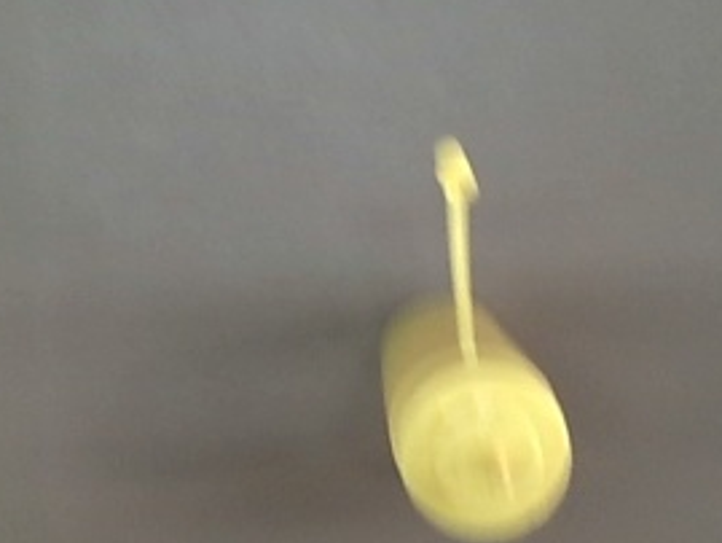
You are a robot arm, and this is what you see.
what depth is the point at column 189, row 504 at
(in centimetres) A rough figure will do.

roughly 54 centimetres

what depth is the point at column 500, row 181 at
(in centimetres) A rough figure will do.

roughly 52 centimetres

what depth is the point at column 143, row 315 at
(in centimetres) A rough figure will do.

roughly 53 centimetres

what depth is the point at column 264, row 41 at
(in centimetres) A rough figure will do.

roughly 51 centimetres

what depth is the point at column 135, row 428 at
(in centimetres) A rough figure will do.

roughly 54 centimetres

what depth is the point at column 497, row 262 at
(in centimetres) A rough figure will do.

roughly 53 centimetres

